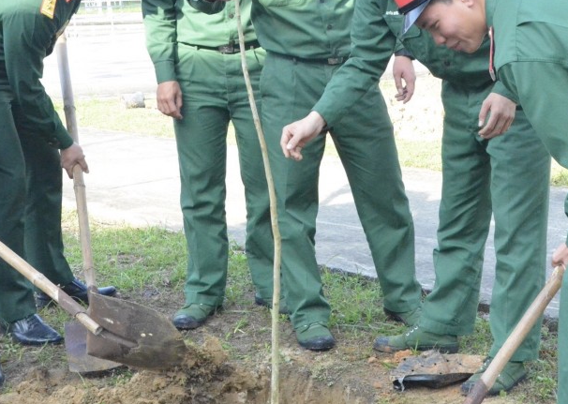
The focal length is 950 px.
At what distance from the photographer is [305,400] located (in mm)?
3994

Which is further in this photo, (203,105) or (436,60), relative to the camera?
(203,105)

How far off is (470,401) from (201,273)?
1.93 meters

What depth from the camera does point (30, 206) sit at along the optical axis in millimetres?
4870

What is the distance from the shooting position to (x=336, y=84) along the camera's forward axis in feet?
12.6

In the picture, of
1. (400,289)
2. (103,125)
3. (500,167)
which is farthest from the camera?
(103,125)

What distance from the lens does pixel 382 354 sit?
4220 millimetres

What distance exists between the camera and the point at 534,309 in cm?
312

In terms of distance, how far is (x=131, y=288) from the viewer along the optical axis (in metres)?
5.22

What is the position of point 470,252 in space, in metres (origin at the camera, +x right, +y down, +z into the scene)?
(0.78, 0.21, 4.04)

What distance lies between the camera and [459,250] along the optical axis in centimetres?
406

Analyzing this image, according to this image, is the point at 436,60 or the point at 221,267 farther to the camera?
the point at 221,267

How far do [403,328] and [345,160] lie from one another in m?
0.83

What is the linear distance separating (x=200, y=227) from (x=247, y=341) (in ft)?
2.11

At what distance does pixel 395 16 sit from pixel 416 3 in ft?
2.59

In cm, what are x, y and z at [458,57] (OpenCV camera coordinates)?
(68, -56, 368)

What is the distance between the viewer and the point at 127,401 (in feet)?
12.4

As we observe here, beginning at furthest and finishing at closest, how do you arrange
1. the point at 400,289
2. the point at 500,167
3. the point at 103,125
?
the point at 103,125, the point at 400,289, the point at 500,167

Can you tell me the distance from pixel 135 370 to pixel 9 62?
4.85 feet

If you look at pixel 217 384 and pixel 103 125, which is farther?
pixel 103 125

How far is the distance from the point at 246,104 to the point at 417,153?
415 centimetres

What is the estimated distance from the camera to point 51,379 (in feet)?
13.6

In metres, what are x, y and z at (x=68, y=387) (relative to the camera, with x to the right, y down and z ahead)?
(-0.88, 0.76, 3.94)
